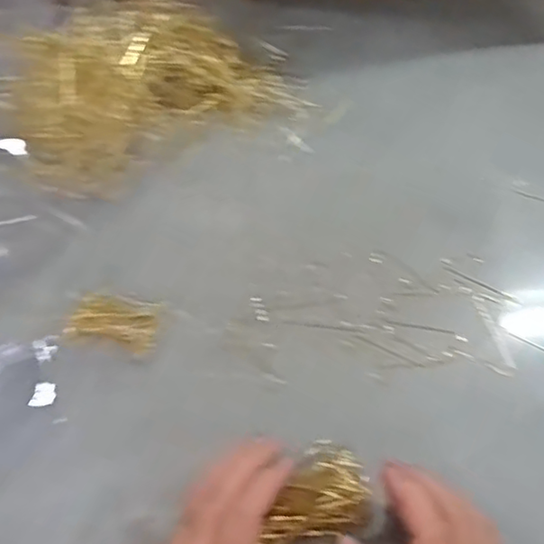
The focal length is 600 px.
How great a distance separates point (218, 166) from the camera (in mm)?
528

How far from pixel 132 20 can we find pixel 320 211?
23.8cm

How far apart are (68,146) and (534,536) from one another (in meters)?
0.458

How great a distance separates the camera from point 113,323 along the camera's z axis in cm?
46.8

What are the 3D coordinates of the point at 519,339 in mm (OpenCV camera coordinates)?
(180, 48, 412)

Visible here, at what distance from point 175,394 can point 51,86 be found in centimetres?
28.0

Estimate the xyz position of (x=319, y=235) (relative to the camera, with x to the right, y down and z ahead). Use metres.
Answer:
(0.042, -0.031, 0.496)

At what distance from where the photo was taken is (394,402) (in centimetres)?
40.5

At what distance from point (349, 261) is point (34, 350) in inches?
9.43

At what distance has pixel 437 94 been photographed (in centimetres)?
54.5

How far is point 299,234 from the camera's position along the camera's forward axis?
19.61 inches

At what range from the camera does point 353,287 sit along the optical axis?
0.467m

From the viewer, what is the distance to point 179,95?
57.0cm

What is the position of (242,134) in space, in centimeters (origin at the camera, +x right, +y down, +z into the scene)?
(-2.2, -12.2, 53.8)

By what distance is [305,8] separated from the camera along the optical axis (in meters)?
0.652

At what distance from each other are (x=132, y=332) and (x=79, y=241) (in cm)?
10.3

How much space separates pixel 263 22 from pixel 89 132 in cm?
21.9

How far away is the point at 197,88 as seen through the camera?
57.1 cm
